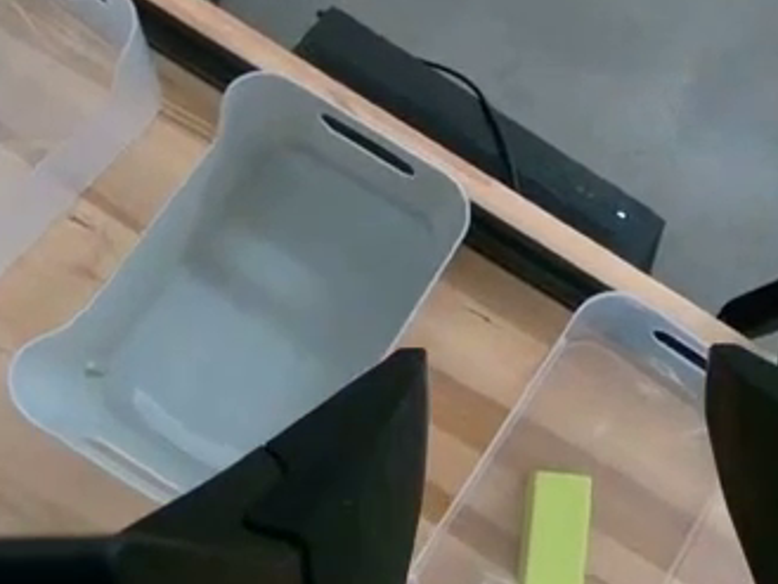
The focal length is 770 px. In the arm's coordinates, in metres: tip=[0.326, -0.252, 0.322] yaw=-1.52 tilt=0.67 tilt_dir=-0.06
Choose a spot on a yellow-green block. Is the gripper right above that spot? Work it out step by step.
Yellow-green block: pixel (561, 492)
Going straight down, the gripper lands at: (469, 458)
Offset right in the picture ≈ 0.045 m
Offset up in the picture ≈ -0.017 m
Picture right, in the arm's axes = (cos(yaw), sin(yaw)) = (cos(-1.52), sin(-1.52)) = (0.051, -0.999)
Picture up, in the arm's axes = (-sin(yaw), cos(yaw)) = (0.999, 0.051)
Move = offset right × picture right + offset up × picture up = 0.045 × (0.051, -0.999) + (-0.017) × (0.999, 0.051) = (-0.015, -0.046) m
Target = tip + move = (0.326, -0.252) + (-0.015, -0.046) = (0.311, -0.298) m
Distance to move = √((-0.015)² + (-0.046)²) = 0.048 m
Lined up (within 0.02 m)? 0.048 ≥ 0.02, so no
